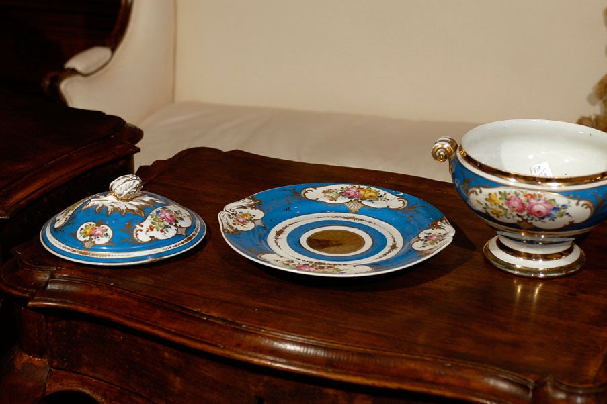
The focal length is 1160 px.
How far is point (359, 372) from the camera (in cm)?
120.3
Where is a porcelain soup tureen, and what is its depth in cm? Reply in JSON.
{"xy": [541, 188], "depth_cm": 128.1}
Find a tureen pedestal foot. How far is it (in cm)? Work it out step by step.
Position in the image: (534, 257)
Edges: (483, 252), (584, 261)
Apparent span = sqrt((584 - 483)^2 + (261 - 252)^2) = 101 px
True span ≈ 12.0 cm
Depth = focal length * true span / apparent span = 1160 * 12.0 / 101 = 137.8 cm
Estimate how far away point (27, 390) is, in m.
1.387
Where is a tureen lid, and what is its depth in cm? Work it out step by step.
Position in the image: (122, 227)
Edges: (40, 232), (203, 223)
Apparent span = sqrt((203 - 40)^2 + (232 - 223)^2) = 163 px
True span ≈ 19.3 cm
Depth = focal length * true span / apparent span = 1160 * 19.3 / 163 = 137.3 cm
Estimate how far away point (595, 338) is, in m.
1.240
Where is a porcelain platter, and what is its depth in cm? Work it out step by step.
Position in the image: (334, 230)
Edges: (220, 226), (454, 232)
Apparent span = sqrt((454 - 220)^2 + (232 - 226)^2) = 234 px
True span ≈ 28.9 cm
Depth = focal length * true span / apparent span = 1160 * 28.9 / 234 = 143.3 cm
